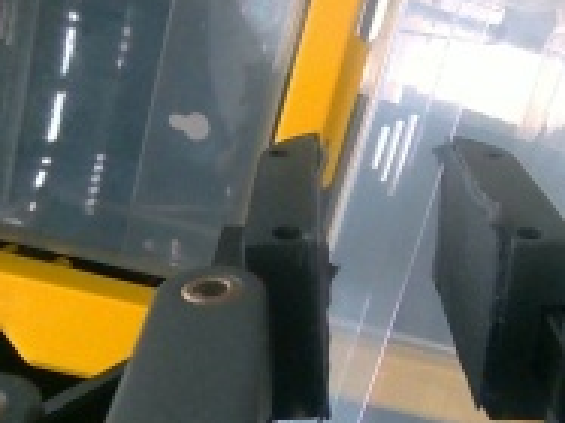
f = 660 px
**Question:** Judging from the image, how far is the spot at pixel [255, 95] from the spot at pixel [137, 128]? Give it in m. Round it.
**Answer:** 0.03 meters

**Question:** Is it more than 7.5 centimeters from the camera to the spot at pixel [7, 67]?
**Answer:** yes

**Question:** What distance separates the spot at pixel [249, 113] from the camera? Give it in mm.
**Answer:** 180 millimeters

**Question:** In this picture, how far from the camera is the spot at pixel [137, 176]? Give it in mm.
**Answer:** 184 millimeters

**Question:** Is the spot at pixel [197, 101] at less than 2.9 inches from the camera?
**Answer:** no

